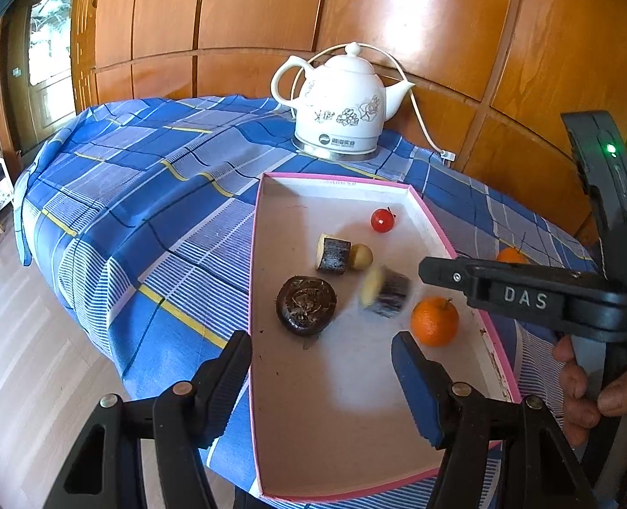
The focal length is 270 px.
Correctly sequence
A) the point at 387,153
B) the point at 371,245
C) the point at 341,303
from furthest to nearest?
the point at 387,153 > the point at 371,245 > the point at 341,303

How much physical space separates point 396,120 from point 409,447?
58.0 centimetres

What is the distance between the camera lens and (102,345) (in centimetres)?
18.7

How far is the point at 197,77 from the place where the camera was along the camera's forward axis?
2.014ft

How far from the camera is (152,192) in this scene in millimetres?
287

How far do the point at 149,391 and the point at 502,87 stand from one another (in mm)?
694

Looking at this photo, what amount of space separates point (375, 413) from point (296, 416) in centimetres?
5.3

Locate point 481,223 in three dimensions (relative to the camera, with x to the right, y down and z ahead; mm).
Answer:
(256, -50, 352)

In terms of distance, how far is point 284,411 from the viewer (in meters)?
0.147

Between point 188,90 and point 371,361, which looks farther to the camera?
point 188,90

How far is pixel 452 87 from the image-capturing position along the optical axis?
412 mm

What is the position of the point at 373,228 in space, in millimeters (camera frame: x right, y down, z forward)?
(65, -29, 288)

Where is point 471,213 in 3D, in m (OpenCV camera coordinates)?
(0.248, -0.066, 0.365)

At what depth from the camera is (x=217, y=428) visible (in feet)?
0.216

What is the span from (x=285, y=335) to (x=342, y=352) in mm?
43

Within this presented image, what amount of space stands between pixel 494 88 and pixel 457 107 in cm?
9.7

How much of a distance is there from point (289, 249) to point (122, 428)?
208mm

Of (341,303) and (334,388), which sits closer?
(334,388)

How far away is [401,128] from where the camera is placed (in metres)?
0.521

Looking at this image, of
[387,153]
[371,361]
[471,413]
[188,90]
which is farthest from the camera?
[188,90]

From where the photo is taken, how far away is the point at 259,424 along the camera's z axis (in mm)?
138

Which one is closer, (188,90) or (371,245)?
(371,245)

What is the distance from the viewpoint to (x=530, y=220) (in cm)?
41.3
